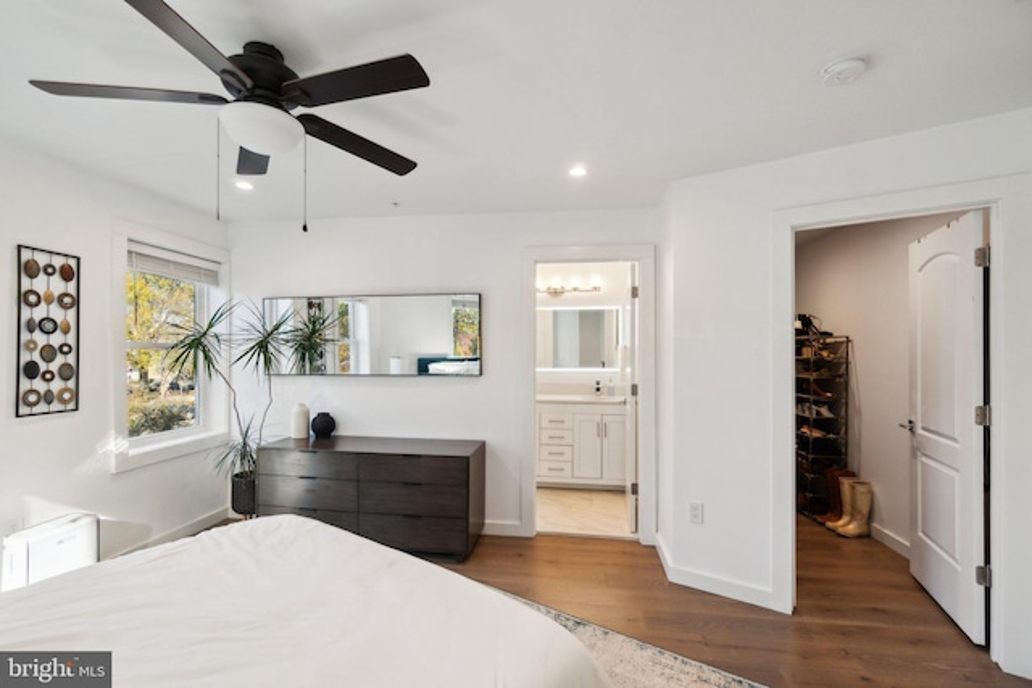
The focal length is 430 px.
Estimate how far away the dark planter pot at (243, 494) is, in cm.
315.4
